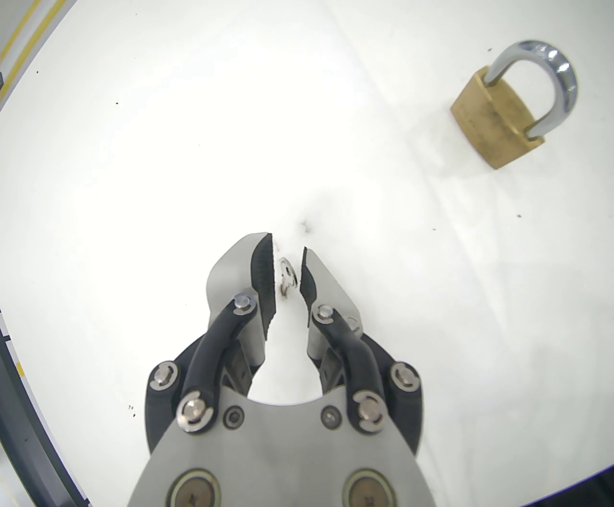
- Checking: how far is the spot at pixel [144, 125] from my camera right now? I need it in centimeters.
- I'd estimate 18.7 centimeters.
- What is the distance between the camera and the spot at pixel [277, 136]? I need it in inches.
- Roughly 6.2 inches from the viewpoint.
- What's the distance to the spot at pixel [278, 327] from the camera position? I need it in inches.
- The spot at pixel [278, 327] sits about 6.3 inches away.
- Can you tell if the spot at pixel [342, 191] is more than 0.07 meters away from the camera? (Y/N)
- Y.
